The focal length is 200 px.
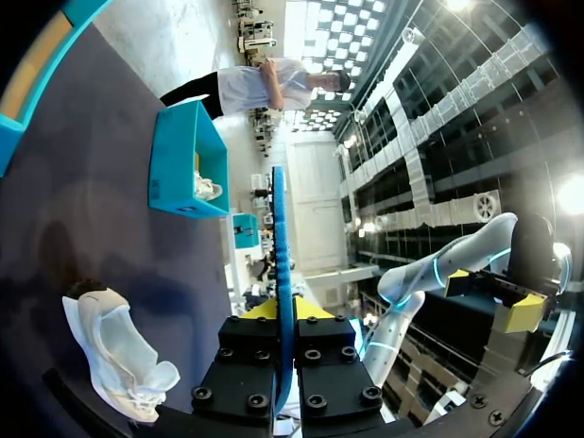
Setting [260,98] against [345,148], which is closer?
[260,98]

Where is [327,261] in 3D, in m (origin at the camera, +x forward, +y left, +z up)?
(7.437, -1.353, -1.601)

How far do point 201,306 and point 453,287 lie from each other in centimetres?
77.7

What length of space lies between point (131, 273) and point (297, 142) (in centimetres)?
797.6

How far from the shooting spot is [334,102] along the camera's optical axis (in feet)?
21.67

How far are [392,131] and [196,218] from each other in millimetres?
5507

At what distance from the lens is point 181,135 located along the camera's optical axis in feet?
1.43

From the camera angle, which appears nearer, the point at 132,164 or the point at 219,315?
the point at 132,164

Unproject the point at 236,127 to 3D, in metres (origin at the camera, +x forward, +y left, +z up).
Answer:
(4.879, 1.489, 2.474)

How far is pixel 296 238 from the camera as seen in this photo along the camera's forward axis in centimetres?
740.5

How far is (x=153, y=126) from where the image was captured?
42.2 cm

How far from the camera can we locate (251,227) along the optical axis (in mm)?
1637

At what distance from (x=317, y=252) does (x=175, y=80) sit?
689.3 centimetres

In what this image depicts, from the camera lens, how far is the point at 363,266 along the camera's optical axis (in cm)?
689.1

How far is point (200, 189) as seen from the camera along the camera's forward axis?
56.4 centimetres

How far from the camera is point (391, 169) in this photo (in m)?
4.98

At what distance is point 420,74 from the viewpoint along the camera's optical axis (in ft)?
9.35

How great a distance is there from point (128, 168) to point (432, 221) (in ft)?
14.81

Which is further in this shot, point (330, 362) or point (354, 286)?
point (354, 286)

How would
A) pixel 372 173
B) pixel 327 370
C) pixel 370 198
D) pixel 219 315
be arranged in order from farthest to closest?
1. pixel 370 198
2. pixel 372 173
3. pixel 219 315
4. pixel 327 370

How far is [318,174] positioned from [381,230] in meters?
3.28

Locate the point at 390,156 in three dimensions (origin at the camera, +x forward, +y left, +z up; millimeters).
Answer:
(4594, -2581, 1642)

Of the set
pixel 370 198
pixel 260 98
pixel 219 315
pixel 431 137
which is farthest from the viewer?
pixel 370 198
